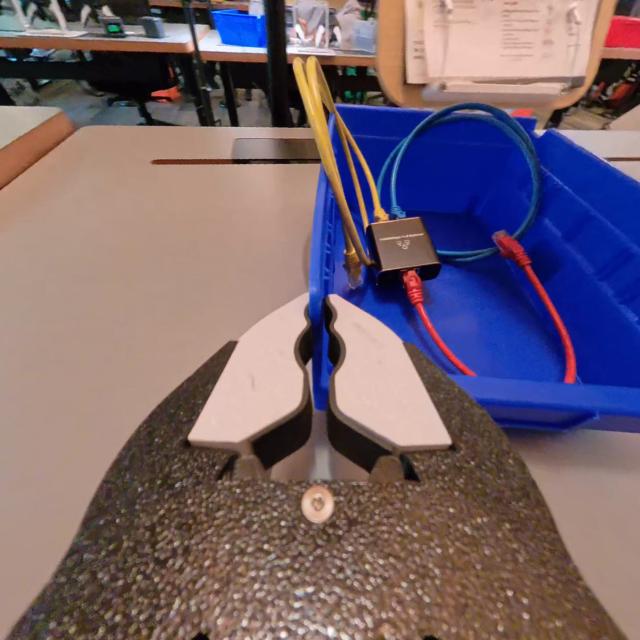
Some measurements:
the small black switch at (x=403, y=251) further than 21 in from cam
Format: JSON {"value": false}
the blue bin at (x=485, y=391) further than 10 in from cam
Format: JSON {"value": false}
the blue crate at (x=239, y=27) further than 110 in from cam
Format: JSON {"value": false}
